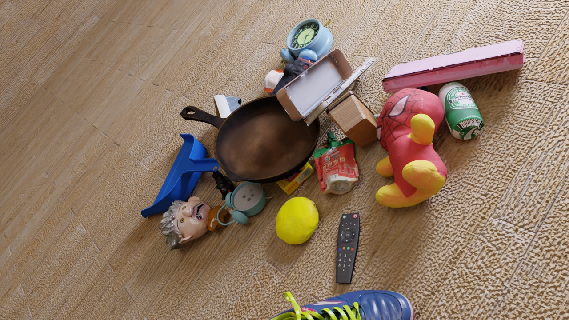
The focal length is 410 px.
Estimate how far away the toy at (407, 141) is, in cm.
68.5
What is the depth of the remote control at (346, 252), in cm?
69.5
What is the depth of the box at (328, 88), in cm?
84.1
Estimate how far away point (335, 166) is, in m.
0.781
